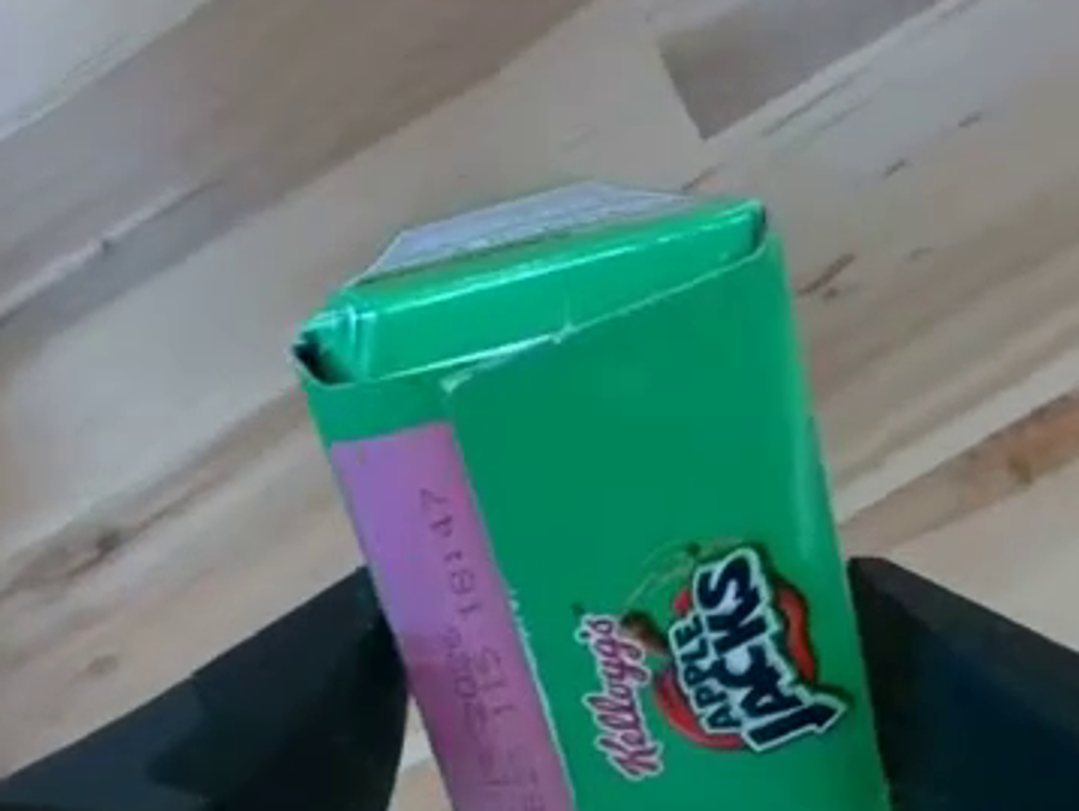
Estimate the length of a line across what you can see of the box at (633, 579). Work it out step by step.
Physical size: about 3.8 cm
Endpoints: (395, 632), (833, 535)
Size in the image = sqrt((833 - 395)^2 + (632 - 535)^2) = 449 px
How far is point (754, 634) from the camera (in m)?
0.08
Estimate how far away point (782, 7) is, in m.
0.19
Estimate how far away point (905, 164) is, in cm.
20.2
